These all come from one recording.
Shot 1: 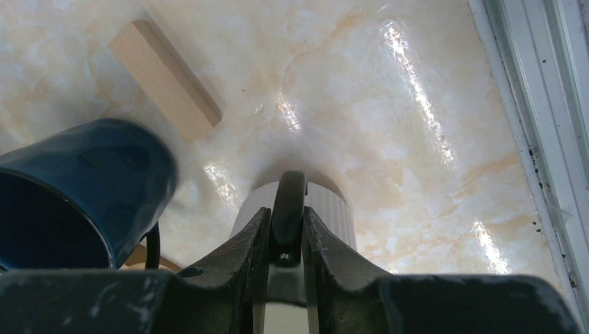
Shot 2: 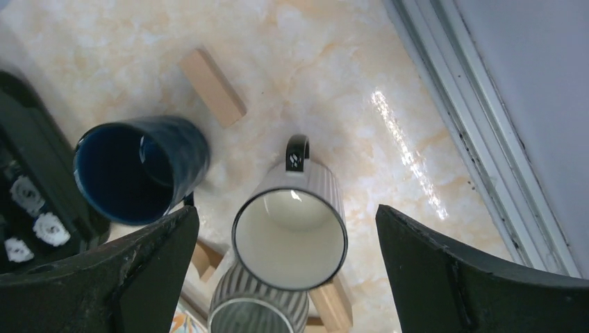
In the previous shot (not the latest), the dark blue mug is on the left.
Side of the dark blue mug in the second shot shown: left.
